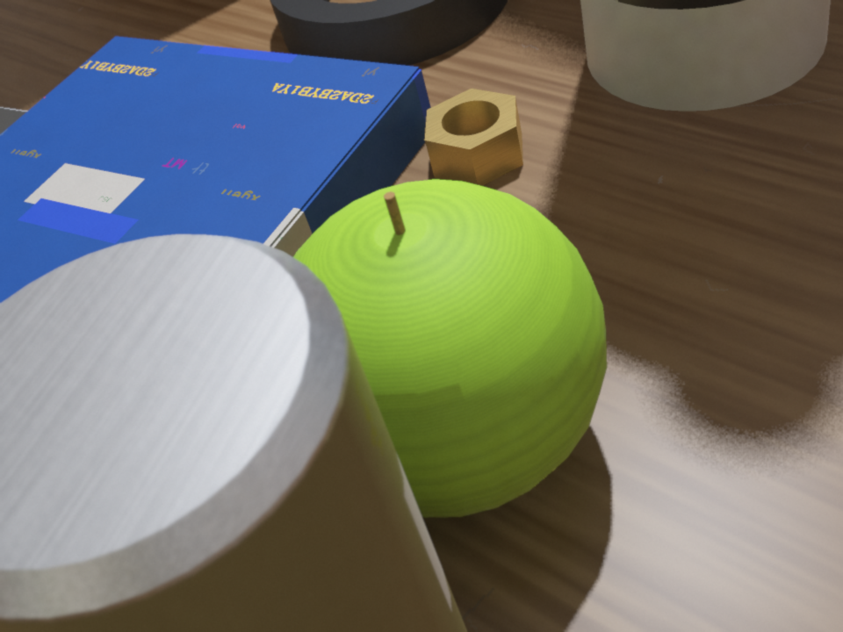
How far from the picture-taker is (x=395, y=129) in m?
0.346

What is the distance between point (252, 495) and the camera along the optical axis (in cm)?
11.5

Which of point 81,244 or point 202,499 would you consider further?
point 81,244

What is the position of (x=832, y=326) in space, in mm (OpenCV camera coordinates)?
(112, 3, 265)

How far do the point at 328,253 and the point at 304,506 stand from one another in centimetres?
10.2

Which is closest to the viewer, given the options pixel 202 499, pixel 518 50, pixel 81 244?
pixel 202 499

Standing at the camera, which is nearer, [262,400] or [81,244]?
[262,400]

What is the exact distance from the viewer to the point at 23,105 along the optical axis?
457mm

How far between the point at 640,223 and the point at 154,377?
8.34 inches

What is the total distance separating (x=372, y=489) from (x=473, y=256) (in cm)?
7.9

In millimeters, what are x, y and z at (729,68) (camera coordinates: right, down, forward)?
(105, -84, 330)

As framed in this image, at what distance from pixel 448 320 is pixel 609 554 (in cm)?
7.6

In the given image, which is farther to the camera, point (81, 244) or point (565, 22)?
point (565, 22)

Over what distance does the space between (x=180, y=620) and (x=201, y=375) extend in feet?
0.102

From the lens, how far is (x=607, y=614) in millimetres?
222

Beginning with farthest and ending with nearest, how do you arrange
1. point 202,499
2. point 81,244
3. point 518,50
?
point 518,50 > point 81,244 > point 202,499

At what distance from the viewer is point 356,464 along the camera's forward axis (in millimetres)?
132

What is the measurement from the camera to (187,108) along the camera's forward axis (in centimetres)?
36.8

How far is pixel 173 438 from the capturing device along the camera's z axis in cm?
12.1

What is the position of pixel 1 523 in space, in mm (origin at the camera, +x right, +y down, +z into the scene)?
(-51, 25, 118)

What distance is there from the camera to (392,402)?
0.200 meters

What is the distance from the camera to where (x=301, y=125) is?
34.2 cm
